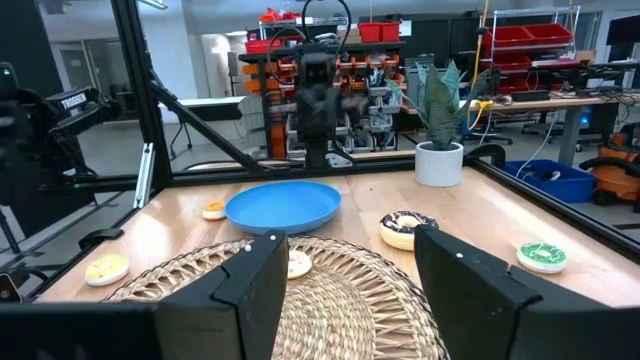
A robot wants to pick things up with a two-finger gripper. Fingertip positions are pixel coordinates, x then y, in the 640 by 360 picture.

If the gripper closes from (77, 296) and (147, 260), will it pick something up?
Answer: No

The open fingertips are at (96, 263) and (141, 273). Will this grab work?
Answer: Yes

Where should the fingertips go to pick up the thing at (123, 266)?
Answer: [[75, 284], [138, 263]]

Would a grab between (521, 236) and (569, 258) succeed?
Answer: No

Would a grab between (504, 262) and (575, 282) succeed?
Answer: No

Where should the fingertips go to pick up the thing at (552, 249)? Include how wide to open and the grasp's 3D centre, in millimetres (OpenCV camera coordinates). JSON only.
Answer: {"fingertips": [[507, 252], [576, 268]], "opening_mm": 70, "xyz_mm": [262, 90, 391]}

